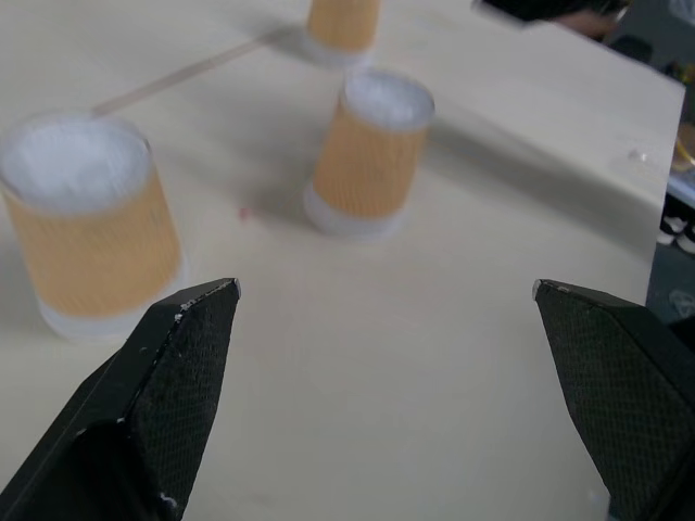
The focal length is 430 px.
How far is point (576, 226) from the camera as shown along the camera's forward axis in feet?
1.141

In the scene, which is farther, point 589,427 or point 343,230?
point 343,230

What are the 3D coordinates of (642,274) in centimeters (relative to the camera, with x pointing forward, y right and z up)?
(33.1, 23.0, -1.0)

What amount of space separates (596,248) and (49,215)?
1.172 ft

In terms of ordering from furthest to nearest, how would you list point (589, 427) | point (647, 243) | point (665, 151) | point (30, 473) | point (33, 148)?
point (665, 151) > point (647, 243) > point (33, 148) > point (589, 427) > point (30, 473)

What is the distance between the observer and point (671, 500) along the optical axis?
0.060 metres

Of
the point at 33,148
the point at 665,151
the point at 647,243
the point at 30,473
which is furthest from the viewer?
the point at 665,151

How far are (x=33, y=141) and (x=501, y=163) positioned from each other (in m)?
0.336

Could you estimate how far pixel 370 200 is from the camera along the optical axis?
0.858 ft

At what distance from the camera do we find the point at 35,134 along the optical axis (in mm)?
166

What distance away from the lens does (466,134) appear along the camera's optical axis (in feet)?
1.291

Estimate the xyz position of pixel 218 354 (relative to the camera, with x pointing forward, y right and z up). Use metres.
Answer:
(0.088, -0.026, -0.019)

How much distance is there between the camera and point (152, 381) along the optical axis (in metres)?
0.061

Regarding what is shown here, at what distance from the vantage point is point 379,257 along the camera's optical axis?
0.920ft

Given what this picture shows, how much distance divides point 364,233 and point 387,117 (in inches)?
3.17

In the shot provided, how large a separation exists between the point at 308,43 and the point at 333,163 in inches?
8.51

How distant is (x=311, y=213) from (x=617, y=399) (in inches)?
8.94

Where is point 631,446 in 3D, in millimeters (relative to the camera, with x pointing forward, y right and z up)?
(67, 45, -29)

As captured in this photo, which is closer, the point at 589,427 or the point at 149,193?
the point at 589,427

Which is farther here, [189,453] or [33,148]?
[33,148]

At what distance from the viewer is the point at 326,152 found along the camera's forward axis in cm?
25.1

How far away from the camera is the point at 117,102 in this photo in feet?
1.032

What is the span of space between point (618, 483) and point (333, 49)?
39.8 centimetres
